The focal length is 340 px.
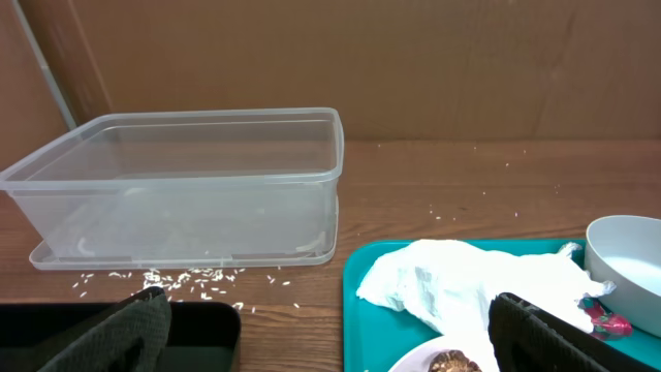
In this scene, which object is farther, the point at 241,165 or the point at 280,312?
the point at 241,165

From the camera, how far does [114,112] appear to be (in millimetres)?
623

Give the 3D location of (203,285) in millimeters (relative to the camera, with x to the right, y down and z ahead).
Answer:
(-122, 93, 316)

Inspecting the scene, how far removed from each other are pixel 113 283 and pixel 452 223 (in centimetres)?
36.4

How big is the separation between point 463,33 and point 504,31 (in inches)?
2.45

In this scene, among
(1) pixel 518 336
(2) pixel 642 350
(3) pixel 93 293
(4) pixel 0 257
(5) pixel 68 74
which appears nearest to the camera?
(1) pixel 518 336

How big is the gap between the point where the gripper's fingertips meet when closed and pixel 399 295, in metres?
0.20

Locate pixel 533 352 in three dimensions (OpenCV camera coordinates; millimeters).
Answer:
(46, 38, 76)

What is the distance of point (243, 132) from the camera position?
0.44m

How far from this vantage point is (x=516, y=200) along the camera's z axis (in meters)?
0.43

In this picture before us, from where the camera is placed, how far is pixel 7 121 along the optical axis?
1.736ft

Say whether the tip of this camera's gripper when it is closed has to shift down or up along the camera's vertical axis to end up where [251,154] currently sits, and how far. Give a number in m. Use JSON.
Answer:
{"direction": "up", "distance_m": 0.078}

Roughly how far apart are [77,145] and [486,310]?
17.70 inches

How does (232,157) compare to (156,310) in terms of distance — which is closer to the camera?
(156,310)

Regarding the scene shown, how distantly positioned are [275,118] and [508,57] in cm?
38.5

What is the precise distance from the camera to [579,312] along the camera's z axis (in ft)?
0.75

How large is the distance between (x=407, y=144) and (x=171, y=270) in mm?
421

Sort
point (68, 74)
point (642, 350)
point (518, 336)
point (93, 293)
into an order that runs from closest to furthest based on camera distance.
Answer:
point (518, 336)
point (642, 350)
point (93, 293)
point (68, 74)

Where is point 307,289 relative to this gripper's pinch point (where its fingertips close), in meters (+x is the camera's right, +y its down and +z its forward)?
(-0.022, 0.062, 0.218)

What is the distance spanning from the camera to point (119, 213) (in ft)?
1.02

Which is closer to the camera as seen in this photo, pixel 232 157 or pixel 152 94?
pixel 232 157

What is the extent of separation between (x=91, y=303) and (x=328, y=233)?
201 millimetres

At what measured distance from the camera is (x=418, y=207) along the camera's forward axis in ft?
1.40

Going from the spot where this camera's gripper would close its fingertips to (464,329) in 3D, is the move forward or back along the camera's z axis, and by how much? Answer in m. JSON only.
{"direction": "forward", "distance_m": 0.153}

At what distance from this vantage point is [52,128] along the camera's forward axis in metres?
0.61

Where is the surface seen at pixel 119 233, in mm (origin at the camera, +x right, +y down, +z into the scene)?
(-207, 44, 323)

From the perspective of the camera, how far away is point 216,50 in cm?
55.0
